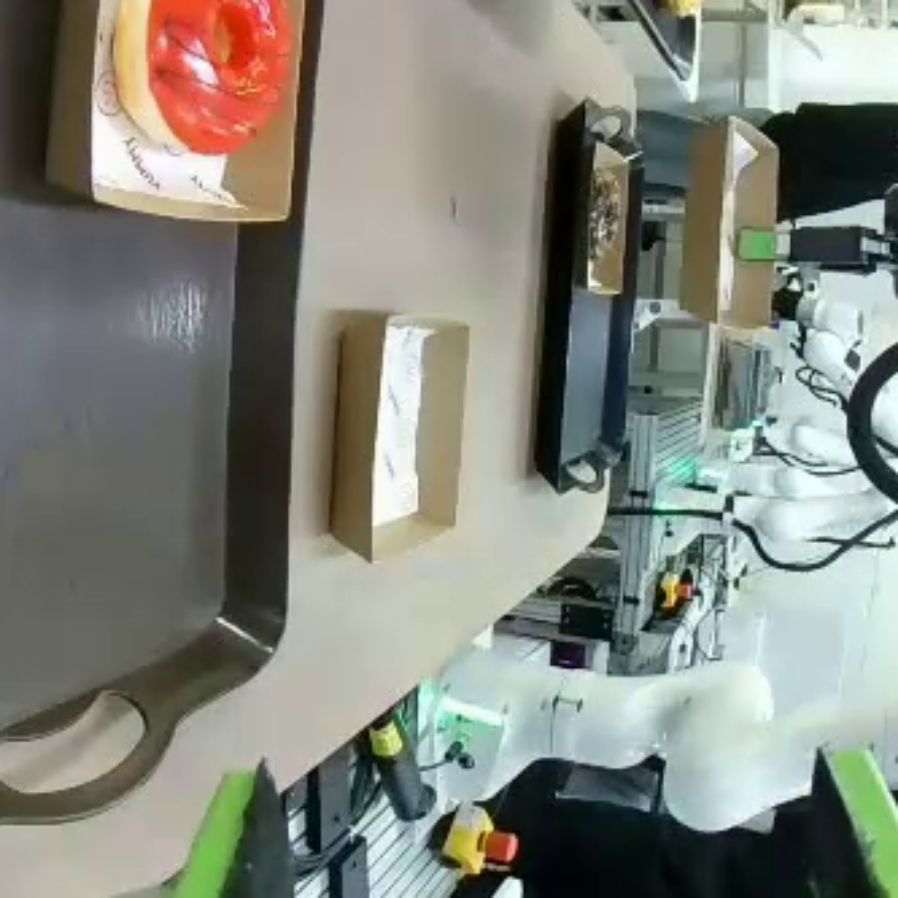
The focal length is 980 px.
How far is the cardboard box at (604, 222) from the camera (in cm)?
101.4
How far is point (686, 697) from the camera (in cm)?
113.0
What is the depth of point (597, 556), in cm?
273.8
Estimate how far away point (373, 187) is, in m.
0.564
